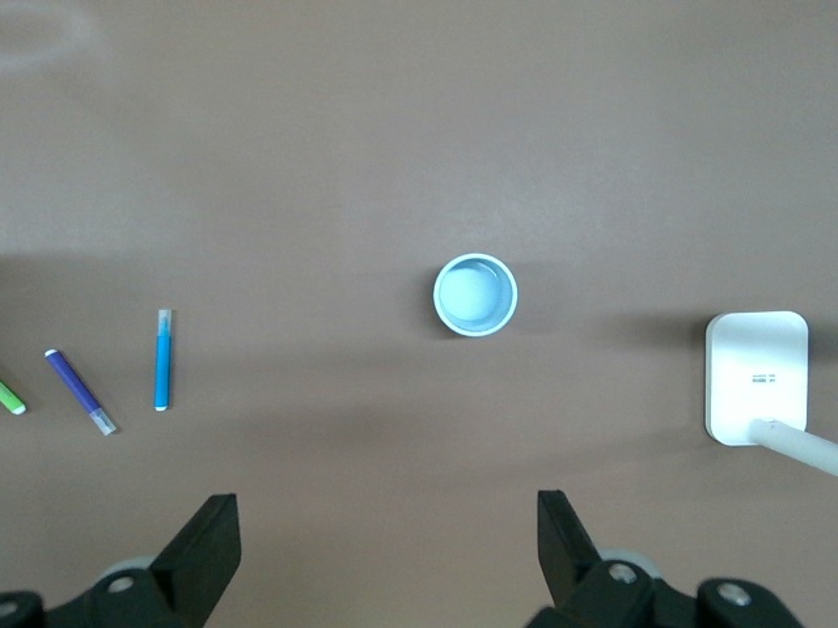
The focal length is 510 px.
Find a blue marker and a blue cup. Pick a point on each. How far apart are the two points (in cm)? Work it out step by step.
Blue marker: pixel (54, 356), depth ≈ 65.0 cm
Blue cup: pixel (475, 288), depth ≈ 62.9 cm
Gap in the image plane ≈ 55.0 cm
Depth gap = 65.0 − 62.9 = 2.1 cm
Total distance = √(gap in the image plane² + depth gap²) = √(55.0² + 2.1²) = 55.0 cm
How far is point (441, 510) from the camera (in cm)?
67.0
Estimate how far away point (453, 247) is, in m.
0.641
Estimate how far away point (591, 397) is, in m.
0.653
